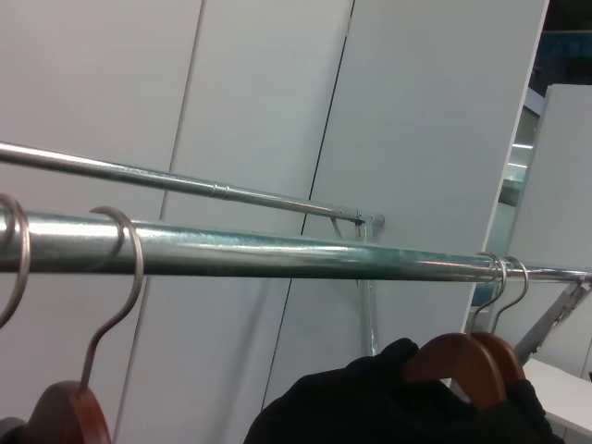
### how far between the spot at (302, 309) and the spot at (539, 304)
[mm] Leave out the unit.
1431

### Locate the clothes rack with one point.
(278, 254)

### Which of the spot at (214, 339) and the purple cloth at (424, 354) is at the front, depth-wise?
No purple cloth visible

